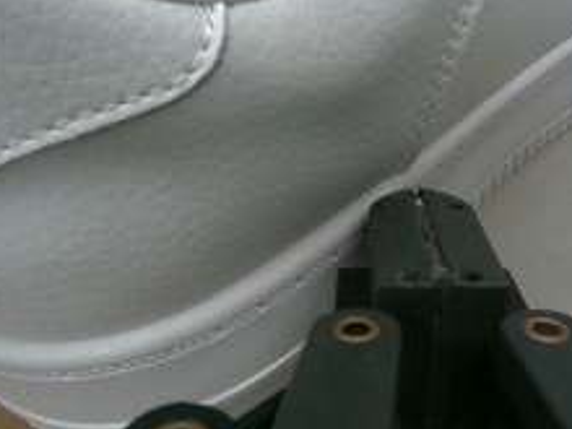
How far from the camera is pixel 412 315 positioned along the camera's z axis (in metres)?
0.073

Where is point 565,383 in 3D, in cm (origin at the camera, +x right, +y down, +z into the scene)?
(3.0, 1.8, 5.7)

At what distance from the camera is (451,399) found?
0.074 metres

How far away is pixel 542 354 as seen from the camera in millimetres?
61

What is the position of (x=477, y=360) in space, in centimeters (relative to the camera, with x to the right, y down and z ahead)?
(2.6, 2.0, 7.3)

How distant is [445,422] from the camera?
0.247 feet

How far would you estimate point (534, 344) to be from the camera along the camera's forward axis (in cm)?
6.3

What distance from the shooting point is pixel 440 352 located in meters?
0.073

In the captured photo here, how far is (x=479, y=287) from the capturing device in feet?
0.231

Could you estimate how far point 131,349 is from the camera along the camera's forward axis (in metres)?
0.093

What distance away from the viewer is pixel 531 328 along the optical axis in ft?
0.219

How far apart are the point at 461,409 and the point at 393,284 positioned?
20mm

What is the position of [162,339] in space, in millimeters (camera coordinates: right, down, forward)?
(-19, 20, 93)
